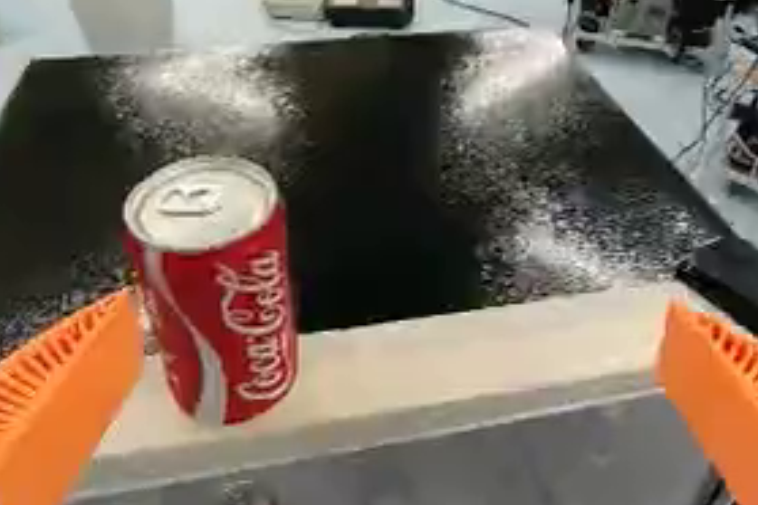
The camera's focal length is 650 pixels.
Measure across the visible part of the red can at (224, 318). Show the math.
Physical size ≈ 11.3 cm
Edges: (193, 160), (245, 418)
Size in the image = √((245 − 193)² + (418 − 160)²) = 263 px
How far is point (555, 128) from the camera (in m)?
0.481
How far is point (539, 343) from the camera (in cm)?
31.7
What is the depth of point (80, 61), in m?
0.562
